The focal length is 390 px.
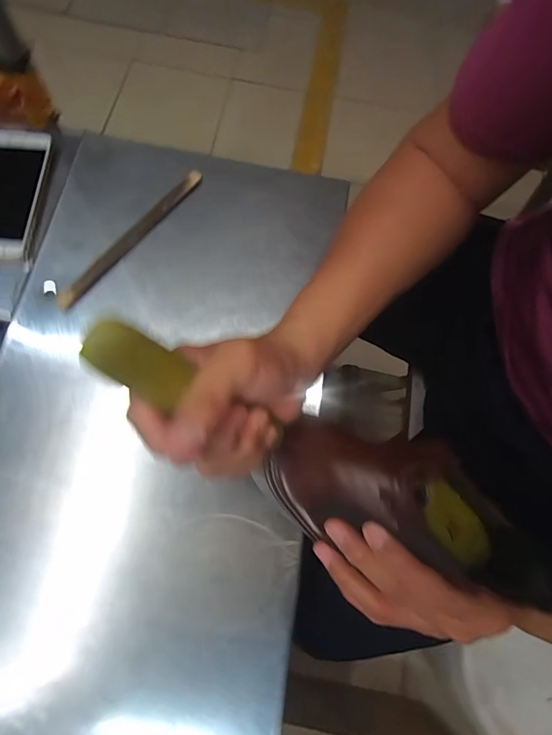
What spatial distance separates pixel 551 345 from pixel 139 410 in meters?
0.329

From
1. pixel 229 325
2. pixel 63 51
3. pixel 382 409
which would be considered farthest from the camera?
pixel 63 51

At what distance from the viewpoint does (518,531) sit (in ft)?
1.306

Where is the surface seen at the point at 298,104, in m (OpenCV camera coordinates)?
(0.078, -1.046, 1.510)

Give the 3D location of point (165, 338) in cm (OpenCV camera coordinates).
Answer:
(-11.2, -3.0, 37.3)

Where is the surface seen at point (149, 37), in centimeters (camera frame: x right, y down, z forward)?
(-51.2, -131.9, 145.5)

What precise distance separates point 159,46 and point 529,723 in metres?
2.178

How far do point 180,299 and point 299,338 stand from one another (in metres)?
0.171

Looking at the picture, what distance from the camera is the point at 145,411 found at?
0.204m

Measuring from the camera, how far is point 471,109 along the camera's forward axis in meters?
0.271

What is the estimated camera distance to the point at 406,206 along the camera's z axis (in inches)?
12.18

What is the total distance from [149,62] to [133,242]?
151.1cm

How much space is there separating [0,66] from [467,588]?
620 mm

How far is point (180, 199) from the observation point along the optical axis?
1.271 feet

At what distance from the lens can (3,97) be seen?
396 millimetres

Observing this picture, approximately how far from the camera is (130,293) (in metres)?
0.363

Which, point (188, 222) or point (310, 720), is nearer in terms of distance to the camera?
point (188, 222)

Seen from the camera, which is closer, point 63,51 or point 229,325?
point 229,325

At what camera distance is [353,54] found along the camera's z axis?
1596mm

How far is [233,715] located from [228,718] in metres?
0.016

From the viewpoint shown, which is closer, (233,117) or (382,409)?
(382,409)

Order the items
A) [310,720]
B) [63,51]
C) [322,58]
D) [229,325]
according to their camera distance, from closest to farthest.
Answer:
[229,325] → [310,720] → [63,51] → [322,58]

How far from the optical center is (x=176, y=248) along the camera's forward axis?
38.1 cm
